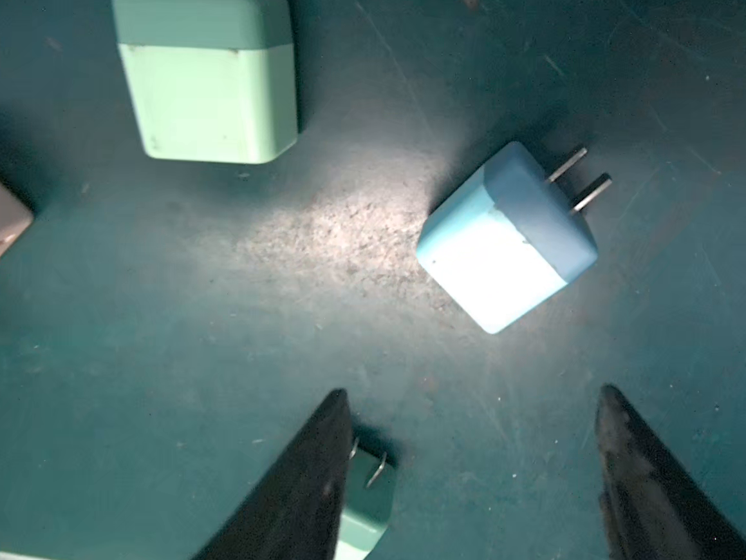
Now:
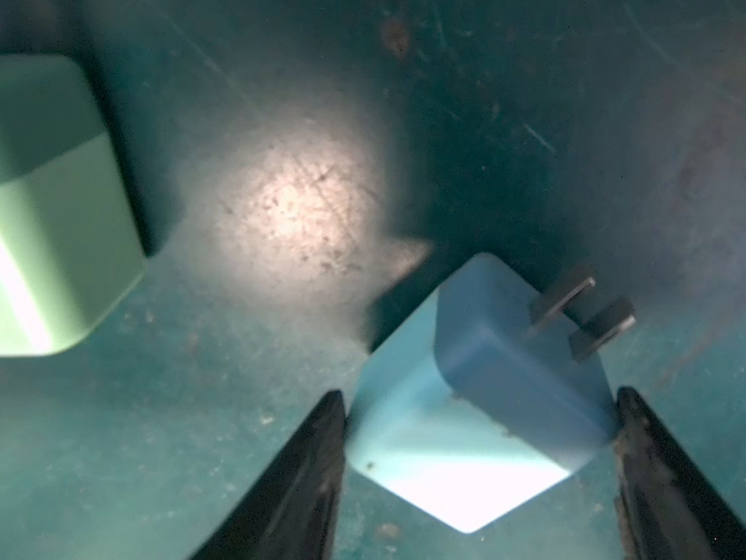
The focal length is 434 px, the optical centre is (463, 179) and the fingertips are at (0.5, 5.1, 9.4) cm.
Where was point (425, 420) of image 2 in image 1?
[474, 221]
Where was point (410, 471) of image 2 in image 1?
[458, 268]
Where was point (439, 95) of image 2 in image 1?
[493, 33]
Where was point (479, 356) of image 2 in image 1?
[513, 182]
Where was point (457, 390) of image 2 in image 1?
[497, 203]
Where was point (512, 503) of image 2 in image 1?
[525, 306]
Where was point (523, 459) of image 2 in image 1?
[534, 263]
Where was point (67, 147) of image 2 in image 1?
[281, 43]
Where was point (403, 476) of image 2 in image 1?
[453, 272]
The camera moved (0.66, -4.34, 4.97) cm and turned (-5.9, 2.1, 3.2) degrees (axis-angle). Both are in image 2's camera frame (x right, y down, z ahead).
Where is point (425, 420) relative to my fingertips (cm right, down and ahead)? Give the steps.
Same point in image 1: (474, 221)
Lens distortion: small
With the camera's turn undone = (474, 221) rotated by (5.9, -2.1, -3.2) degrees = (459, 176)
Shift in y = 176 - 420 = -244 px
Pixels from centre = 176 - 179 = -3 px
Depth = (focal length * move down - pixels from centre * move ahead) / shift = (434 * (-4.34) - (-3) * 4.97) / (-244) = (-1883.56 - (-14.91)) / (-244) = -1868.65 / (-244) = 7.7 cm
Right of the camera ~ -0.7 cm
Down from the camera ~ 4.0 cm
From the fingertips = (right, down, depth) - fingertips = (-0.7, 4.0, 7.7) - (0.5, 5.1, 9.4) = (-1.2, -1.1, -1.7) cm
Is that point where the fingertips would close? maybe
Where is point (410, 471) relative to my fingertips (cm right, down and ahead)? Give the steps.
Same point in image 1: (458, 268)
Lens distortion: small
With the camera's turn undone = (458, 268) rotated by (5.9, -2.1, -3.2) degrees = (446, 223)
Shift in y = 223 - 471 = -248 px
Pixels from centre = 223 - 179 = 44 px
Depth = (focal length * move down - pixels from centre * move ahead) / shift = (434 * (-4.34) - 44 * 4.97) / (-248) = (-1883.56 - 218.68) / (-248) = -2102.24 / (-248) = 8.5 cm
Right of the camera ~ -1.0 cm
Down from the camera ~ 5.3 cm
From the fingertips = (right, down, depth) - fingertips = (-1.0, 5.3, 8.5) - (0.5, 5.1, 9.4) = (-1.5, 0.2, -0.9) cm
Is that point where the fingertips would close? yes
